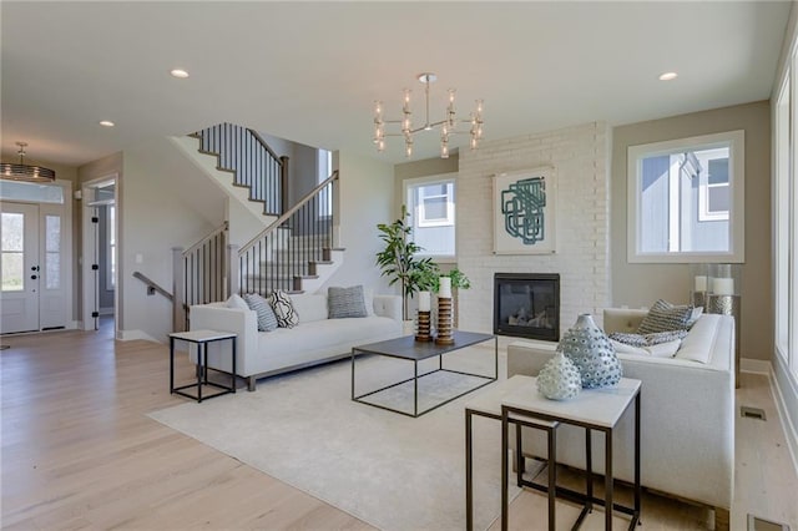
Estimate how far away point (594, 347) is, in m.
1.891
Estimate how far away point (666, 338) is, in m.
2.566
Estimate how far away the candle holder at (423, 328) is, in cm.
402.7
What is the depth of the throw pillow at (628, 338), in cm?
282.1
